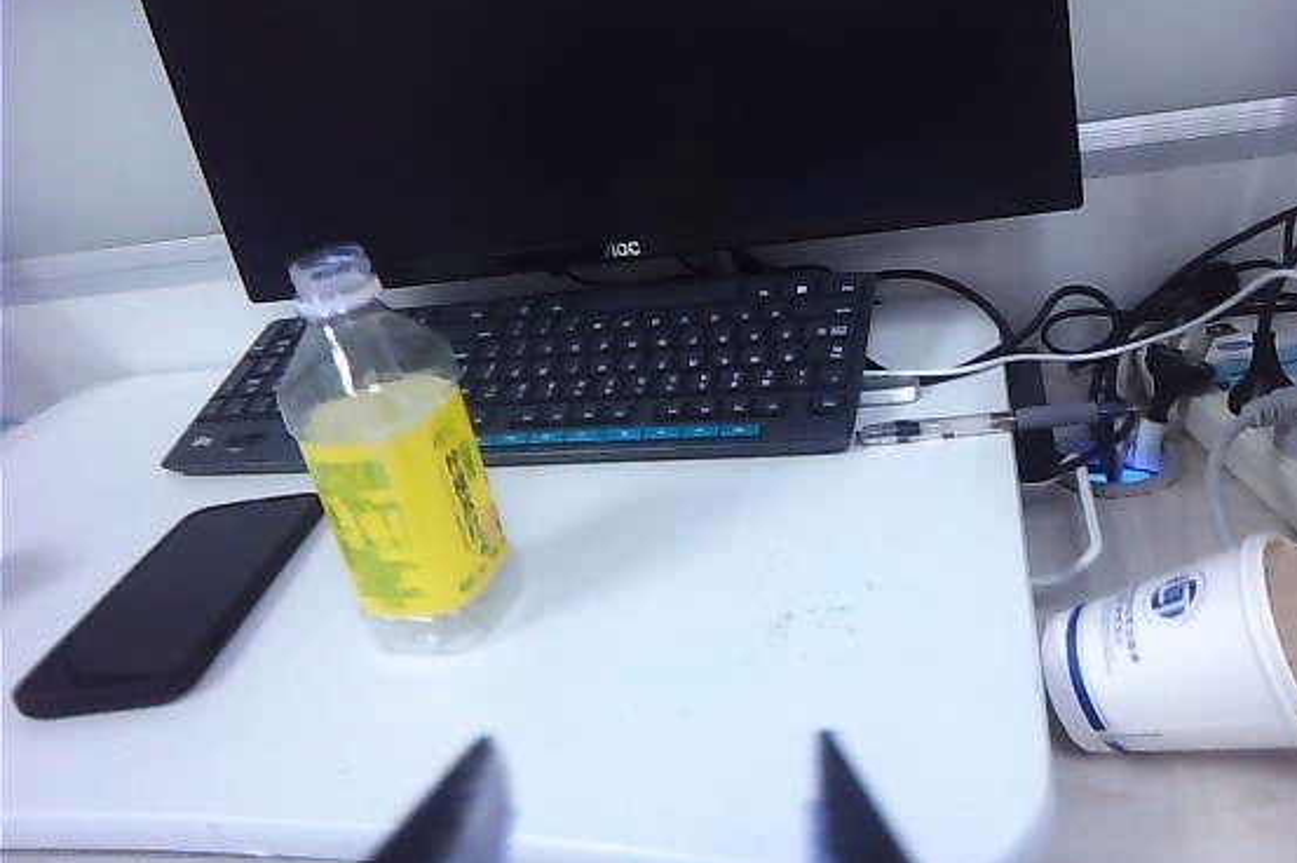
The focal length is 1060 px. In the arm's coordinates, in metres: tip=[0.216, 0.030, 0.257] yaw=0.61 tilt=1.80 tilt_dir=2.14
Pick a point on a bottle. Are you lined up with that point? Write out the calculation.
Bottle: at (402, 481)
Where the gripper would land if lowered straight down: below the picture
Gap right in the picture ~ -0.160 m
Gap up in the picture ~ 0.302 m
Picture right, in the arm's axes = (cos(yaw), sin(yaw)) = (cos(0.61), sin(0.61)) = (0.820, 0.573)
Picture up, in the arm's axes = (-sin(yaw), cos(yaw)) = (-0.573, 0.820)
Move = gap right * picture right + gap up * picture up = -0.160 * (0.820, 0.573) + 0.302 * (-0.573, 0.820) = (-0.304, 0.156) m
Goal = tip + move = (0.216, 0.030) + (-0.304, 0.156) = (-0.088, 0.186) m
Distance to move = sqrt((-0.304)**2 + 0.156**2) = 0.342 m
Lined up (within 0.02 m)? 0.342 >= 0.02, so no
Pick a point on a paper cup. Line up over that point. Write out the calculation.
Paper cup: at (1209, 646)
Where the gripper would land if lowered straight down: below the picture
Gap right in the picture ~ 0.127 m
Gap up in the picture ~ 0.234 m
Picture right, in the arm's axes = (cos(yaw), sin(yaw)) = (cos(0.61), sin(0.61)) = (0.820, 0.573)
Picture up, in the arm's axes = (-sin(yaw), cos(yaw)) = (-0.573, 0.820)
Move = gap right * picture right + gap up * picture up = 0.127 * (0.820, 0.573) + 0.234 * (-0.573, 0.820) = (-0.030, 0.265) m
Goal = tip + move = (0.216, 0.030) + (-0.030, 0.265) = (0.186, 0.295) m
Distance to move = sqrt((-0.030)**2 + 0.265**2) = 0.267 m
Lined up before the move (within 0.02 m)? 0.267 >= 0.02, so no
